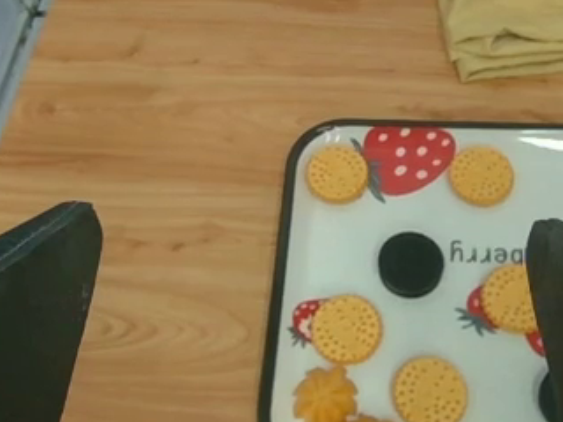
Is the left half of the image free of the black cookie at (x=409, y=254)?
yes
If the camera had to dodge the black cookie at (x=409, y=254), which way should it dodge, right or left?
left
